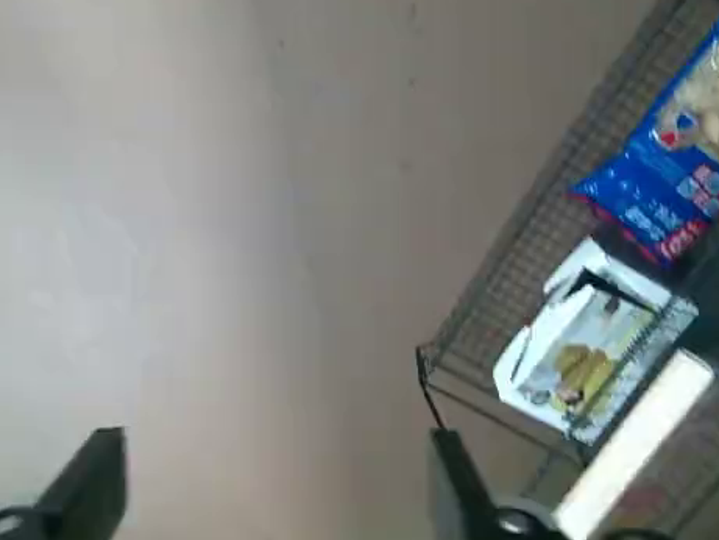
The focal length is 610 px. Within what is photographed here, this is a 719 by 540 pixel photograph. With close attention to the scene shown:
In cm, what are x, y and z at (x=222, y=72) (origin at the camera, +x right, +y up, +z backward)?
(-12.4, 17.9, -52.9)

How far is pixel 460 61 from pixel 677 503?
14.60 inches

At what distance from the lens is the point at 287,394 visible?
62.8 cm

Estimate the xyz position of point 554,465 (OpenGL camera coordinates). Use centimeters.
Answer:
(19.0, -19.2, -62.1)

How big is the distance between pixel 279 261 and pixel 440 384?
199 millimetres

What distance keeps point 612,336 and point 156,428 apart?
46.5 cm

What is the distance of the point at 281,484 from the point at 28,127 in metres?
0.452

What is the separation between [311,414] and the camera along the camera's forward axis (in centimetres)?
63.4

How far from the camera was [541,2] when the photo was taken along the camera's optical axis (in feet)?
1.627

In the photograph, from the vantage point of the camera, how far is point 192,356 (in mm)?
622

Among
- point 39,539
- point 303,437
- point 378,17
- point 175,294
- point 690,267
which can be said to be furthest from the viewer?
point 303,437

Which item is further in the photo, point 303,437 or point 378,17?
point 303,437

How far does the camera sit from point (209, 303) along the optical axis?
0.602 meters

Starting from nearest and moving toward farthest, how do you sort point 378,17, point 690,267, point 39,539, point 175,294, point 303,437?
point 39,539 < point 378,17 < point 690,267 < point 175,294 < point 303,437

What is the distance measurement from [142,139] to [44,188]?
0.387 feet

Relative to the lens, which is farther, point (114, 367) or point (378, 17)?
point (114, 367)

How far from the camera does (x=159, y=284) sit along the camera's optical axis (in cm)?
60.0

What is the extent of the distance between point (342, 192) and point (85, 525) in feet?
1.509

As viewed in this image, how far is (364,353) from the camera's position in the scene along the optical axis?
608 mm

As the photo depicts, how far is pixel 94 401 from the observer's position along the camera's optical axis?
648mm

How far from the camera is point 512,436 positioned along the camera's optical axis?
62.0 centimetres

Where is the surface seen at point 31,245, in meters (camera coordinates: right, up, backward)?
(-0.337, 0.024, -0.595)

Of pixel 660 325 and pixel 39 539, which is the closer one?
pixel 39 539
